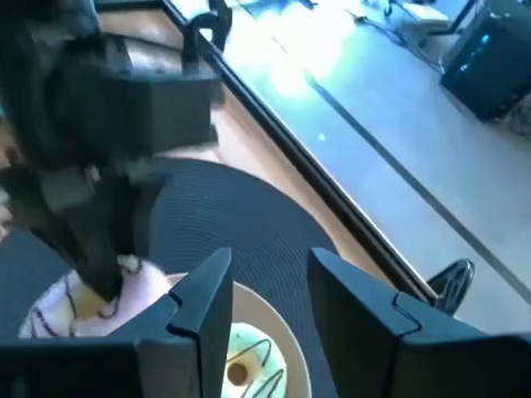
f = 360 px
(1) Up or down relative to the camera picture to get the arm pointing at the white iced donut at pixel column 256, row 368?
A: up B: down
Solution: B
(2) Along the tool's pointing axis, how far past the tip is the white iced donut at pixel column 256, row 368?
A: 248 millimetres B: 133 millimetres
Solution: B
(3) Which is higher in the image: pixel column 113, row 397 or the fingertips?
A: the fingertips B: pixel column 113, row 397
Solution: A
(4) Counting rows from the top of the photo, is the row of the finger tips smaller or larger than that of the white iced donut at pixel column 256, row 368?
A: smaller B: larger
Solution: A
